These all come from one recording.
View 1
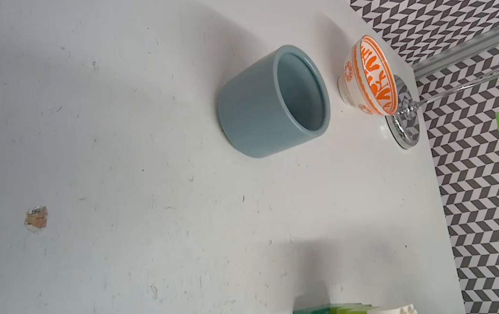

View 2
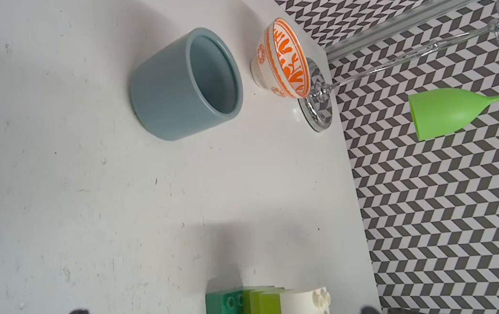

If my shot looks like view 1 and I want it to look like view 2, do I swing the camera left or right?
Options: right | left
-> right
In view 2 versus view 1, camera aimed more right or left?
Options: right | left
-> right
